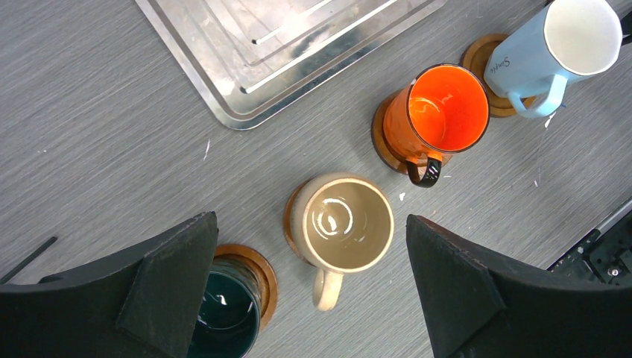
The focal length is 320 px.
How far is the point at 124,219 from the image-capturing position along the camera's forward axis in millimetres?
361

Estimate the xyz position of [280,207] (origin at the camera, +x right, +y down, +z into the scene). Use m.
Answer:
(-0.041, 0.031, 0.382)

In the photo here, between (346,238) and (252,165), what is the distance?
13.8 centimetres

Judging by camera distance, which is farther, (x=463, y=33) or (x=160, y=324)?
(x=463, y=33)

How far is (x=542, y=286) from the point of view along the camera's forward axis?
0.065 metres

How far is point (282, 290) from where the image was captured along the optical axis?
377mm

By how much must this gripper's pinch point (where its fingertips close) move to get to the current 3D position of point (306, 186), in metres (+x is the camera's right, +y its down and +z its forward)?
(-0.006, -0.012, 0.169)

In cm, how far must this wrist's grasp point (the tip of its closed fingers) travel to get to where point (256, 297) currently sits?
17.8

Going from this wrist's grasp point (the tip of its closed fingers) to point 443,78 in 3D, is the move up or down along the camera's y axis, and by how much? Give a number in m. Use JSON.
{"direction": "up", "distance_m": 0.126}

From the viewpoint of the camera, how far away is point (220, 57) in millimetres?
384

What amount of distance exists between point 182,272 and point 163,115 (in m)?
0.312

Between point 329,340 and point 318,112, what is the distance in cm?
27.2

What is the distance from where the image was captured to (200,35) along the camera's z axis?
0.383 meters

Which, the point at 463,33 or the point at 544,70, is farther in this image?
the point at 463,33

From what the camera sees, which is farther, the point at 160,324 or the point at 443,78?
the point at 443,78

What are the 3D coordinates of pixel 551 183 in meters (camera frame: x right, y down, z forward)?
(0.315, 0.003, 0.425)

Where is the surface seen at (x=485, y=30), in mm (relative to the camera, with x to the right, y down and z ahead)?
(228, -201, 428)

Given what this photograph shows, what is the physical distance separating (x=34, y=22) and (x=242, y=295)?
390 mm

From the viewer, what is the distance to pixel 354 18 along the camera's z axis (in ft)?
1.335

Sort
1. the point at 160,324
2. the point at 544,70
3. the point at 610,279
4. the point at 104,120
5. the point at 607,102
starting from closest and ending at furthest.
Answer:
the point at 160,324 < the point at 544,70 < the point at 104,120 < the point at 610,279 < the point at 607,102

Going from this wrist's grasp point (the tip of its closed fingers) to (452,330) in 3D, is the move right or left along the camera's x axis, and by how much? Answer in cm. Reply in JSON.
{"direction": "right", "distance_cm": 4.5}

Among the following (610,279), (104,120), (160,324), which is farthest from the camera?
(610,279)

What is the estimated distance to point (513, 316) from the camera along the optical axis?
69mm

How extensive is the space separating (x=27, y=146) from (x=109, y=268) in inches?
15.24

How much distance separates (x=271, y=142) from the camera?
1.266ft

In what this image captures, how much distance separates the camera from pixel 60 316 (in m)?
0.058

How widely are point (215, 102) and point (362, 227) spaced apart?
0.220 metres
